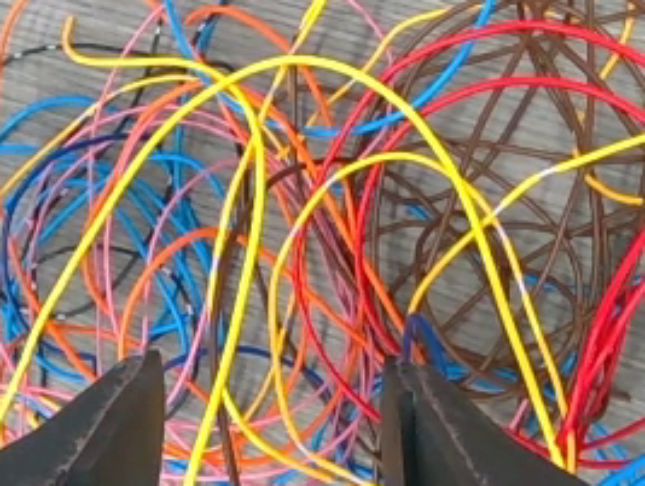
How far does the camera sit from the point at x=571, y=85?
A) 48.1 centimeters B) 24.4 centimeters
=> B) 24.4 centimeters
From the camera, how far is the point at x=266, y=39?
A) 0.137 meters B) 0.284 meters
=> B) 0.284 meters
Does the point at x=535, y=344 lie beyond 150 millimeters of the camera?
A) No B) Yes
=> B) Yes
